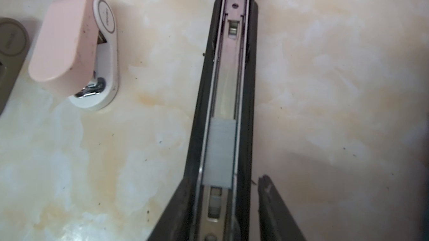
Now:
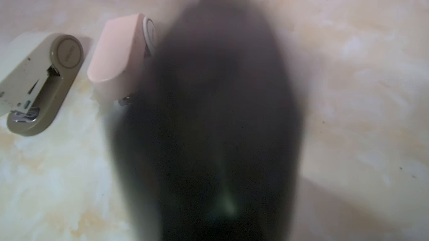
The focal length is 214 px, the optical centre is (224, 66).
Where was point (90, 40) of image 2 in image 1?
[36, 21]
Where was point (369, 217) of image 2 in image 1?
[313, 192]
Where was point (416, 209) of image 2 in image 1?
[352, 182]
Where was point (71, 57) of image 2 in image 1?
[13, 44]
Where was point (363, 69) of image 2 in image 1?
[321, 54]
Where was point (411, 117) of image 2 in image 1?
[358, 101]
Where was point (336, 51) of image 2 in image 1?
[298, 35]
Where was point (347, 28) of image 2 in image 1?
[311, 11]
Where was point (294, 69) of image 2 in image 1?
[257, 55]
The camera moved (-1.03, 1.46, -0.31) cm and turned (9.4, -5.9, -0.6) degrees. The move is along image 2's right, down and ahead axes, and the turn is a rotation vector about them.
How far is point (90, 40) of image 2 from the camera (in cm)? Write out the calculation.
Same point in image 1: (36, 21)
Lens distortion: small
Without the rotation = (36, 21) rotated by (-9.4, 5.9, 0.6) degrees = (75, 57)
Parallax in y = 57 - 40 = 17 px
Pixels from centre = 57 - 66 = -9 px
Depth = (focal length · move down - pixels from centre · move ahead) / parallax = (214 · 1.46 - (-9) · (-0.31)) / 17 = (312.44 - 2.79) / 17 = 309.65 / 17 = 18.2 cm
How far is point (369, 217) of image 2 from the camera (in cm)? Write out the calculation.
Same point in image 1: (313, 192)
Lens distortion: small, but non-square pixels can throw off triangulation
Depth ≈ 10.0 cm
